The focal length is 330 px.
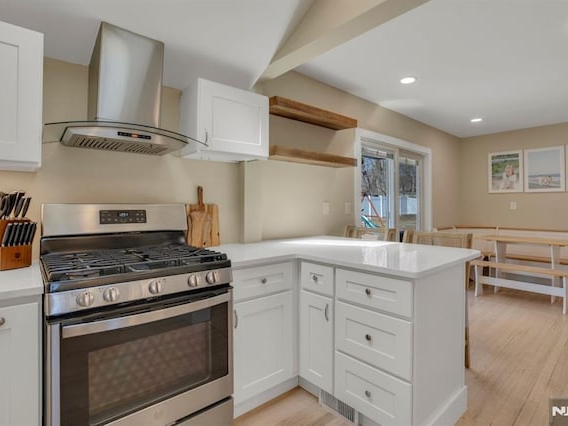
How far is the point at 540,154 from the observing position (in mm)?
4771

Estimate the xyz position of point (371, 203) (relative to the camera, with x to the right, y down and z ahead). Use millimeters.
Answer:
(1026, -111, 3785)

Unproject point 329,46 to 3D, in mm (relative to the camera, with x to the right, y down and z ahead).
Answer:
(291, -1056, 2063)

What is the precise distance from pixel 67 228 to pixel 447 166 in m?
5.10

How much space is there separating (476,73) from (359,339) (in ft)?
8.65

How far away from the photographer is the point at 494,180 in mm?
5228

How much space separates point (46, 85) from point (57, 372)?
1.45 meters

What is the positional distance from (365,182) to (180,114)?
2214mm

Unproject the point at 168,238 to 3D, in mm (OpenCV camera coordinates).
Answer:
(-723, 160, 2072)

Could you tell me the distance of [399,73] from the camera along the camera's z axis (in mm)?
2882

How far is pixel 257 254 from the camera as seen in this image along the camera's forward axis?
1.96 metres

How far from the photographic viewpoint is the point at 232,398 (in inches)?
65.6

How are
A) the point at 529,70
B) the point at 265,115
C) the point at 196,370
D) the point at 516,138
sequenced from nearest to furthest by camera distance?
the point at 196,370 < the point at 265,115 < the point at 529,70 < the point at 516,138

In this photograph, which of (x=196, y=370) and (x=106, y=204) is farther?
(x=106, y=204)

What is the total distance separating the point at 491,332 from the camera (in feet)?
9.92

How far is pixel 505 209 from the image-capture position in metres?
5.12

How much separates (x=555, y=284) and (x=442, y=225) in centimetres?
153

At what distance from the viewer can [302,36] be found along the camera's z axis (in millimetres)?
2072

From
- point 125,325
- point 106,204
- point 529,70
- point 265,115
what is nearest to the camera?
point 125,325

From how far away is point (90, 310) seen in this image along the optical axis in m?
1.26

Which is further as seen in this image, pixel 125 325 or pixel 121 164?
pixel 121 164

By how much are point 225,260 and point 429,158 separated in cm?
394

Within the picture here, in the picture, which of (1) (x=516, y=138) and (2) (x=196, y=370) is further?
(1) (x=516, y=138)
